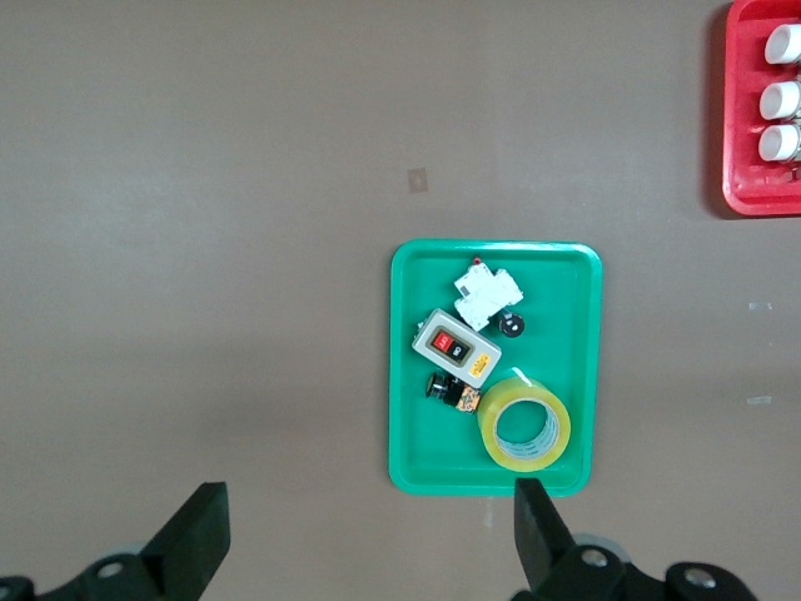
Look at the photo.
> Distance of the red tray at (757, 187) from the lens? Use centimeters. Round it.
61 cm
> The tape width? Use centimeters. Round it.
11 cm
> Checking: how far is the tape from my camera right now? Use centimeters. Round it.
62 cm
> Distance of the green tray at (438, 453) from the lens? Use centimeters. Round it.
65 cm
